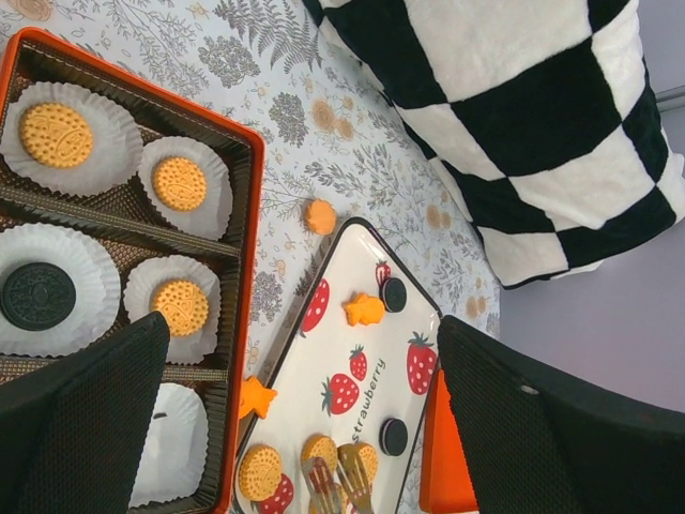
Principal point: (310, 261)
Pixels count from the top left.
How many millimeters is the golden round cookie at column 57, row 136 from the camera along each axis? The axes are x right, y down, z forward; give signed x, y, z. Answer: (-183, -91, 330)
